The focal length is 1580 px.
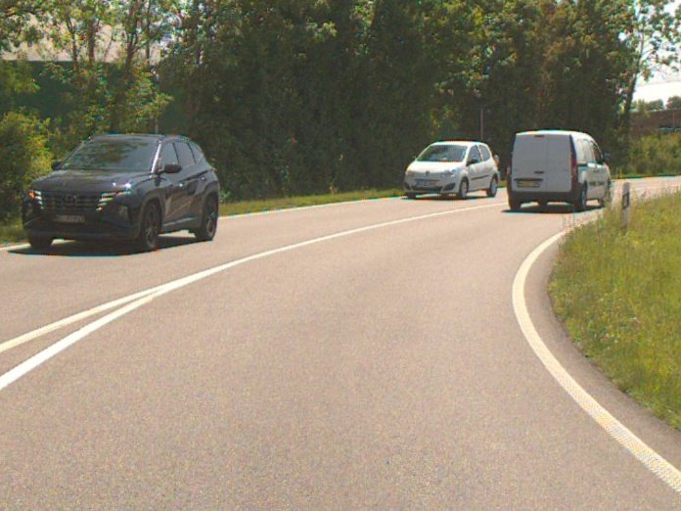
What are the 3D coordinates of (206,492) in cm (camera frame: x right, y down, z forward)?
(-62, 103, 730)

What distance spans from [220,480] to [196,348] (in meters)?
4.75

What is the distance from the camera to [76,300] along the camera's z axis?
50.4ft

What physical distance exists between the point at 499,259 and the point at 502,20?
36.8 meters

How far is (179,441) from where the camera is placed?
328 inches

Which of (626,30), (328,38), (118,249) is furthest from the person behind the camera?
(626,30)

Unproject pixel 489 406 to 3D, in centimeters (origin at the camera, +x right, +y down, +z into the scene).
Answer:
(89, 86, 966)

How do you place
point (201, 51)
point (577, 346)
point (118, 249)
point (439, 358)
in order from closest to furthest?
point (439, 358) → point (577, 346) → point (118, 249) → point (201, 51)

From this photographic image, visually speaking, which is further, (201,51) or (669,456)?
(201,51)

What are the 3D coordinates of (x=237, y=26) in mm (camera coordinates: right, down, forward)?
(-2788, -5893, 42524)

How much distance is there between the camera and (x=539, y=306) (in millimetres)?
15423

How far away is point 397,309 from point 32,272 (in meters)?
5.34

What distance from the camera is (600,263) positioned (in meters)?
17.6

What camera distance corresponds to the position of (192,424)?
8831 millimetres

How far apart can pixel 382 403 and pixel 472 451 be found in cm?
155

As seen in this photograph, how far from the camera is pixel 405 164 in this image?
49053 mm

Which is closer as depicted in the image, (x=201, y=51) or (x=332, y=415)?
(x=332, y=415)

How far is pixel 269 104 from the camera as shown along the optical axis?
4151cm

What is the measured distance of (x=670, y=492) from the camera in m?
7.25

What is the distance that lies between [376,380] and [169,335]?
2664mm

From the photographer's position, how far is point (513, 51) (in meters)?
56.3

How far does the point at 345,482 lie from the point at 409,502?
43cm

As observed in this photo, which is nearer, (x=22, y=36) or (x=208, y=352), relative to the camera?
(x=208, y=352)
